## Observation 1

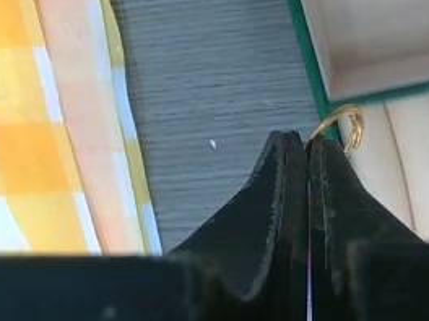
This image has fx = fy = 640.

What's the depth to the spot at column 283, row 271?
7.9 cm
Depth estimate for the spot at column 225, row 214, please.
10.1 cm
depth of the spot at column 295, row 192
11.0 cm
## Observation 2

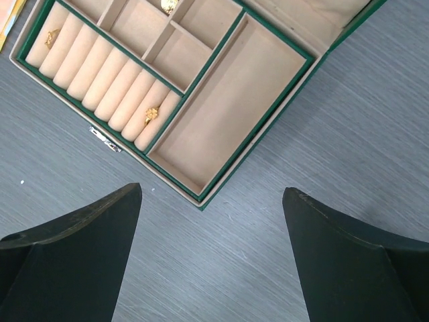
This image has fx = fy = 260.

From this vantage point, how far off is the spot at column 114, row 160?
30.8 cm
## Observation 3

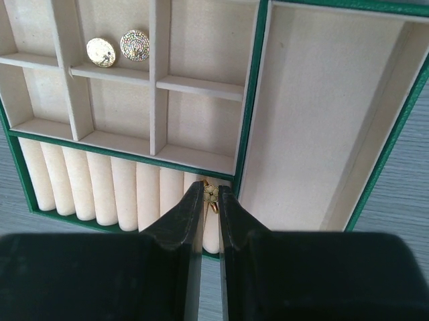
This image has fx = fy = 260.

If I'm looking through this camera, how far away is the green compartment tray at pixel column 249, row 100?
12.1 cm
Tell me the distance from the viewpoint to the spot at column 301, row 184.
15.5 cm
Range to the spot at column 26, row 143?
16.8 cm
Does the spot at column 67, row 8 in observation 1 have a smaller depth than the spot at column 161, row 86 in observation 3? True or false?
false
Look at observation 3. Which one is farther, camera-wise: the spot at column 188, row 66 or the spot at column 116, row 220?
the spot at column 116, row 220
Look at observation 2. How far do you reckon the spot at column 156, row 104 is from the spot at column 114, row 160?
11.0 cm
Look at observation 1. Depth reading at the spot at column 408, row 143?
18.8 cm
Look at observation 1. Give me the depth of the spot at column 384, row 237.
8.8 cm
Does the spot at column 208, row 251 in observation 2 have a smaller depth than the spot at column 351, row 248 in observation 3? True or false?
false
